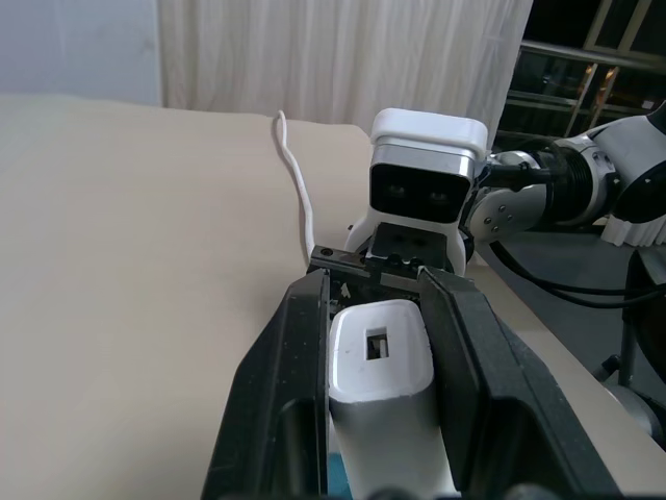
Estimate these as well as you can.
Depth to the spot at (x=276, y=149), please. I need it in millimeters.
545 mm
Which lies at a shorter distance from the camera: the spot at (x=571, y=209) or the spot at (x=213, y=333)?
The spot at (x=213, y=333)
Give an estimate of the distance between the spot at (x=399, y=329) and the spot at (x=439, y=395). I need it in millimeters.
16 mm
